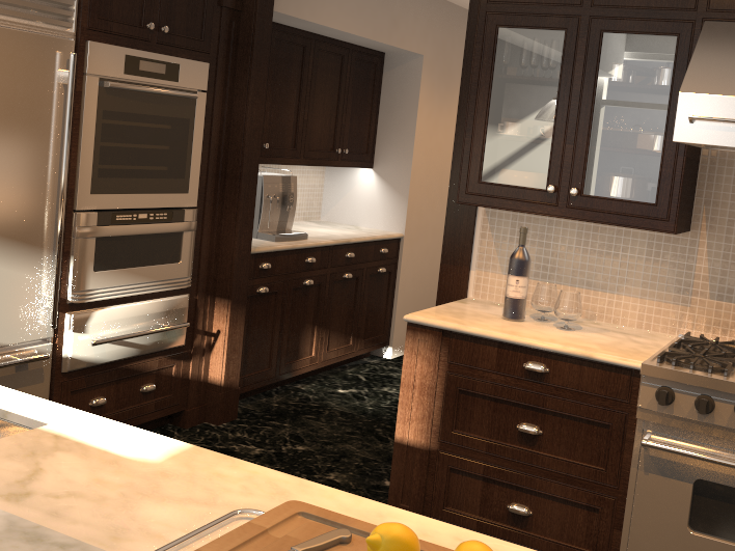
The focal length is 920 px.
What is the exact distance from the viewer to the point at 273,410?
205 inches

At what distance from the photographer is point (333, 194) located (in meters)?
6.74

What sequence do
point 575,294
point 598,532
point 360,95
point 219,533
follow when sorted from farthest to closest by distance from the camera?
point 360,95, point 575,294, point 598,532, point 219,533

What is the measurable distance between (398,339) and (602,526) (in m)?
3.48

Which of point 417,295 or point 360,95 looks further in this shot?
point 417,295

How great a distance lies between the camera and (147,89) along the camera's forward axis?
13.3ft

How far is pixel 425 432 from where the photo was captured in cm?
358

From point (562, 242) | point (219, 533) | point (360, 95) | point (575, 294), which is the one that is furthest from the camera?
point (360, 95)

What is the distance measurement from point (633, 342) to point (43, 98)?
97.8 inches

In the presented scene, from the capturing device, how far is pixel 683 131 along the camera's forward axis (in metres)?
3.01

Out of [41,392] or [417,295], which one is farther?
[417,295]

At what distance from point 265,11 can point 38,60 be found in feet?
4.41

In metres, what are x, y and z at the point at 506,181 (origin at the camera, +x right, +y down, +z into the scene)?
(0.56, -0.38, 3.66)

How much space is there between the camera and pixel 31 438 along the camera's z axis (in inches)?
75.1

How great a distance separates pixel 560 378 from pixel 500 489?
0.50 m

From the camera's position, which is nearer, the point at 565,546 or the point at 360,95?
the point at 565,546

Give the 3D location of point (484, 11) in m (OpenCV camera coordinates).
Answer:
(0.47, -1.07, 3.64)

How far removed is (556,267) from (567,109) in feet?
2.38

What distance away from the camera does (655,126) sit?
335cm

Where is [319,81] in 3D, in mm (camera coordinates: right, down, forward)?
(-306, -1232, 5784)

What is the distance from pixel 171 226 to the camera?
4.38m

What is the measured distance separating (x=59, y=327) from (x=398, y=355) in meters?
3.16

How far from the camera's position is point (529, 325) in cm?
358
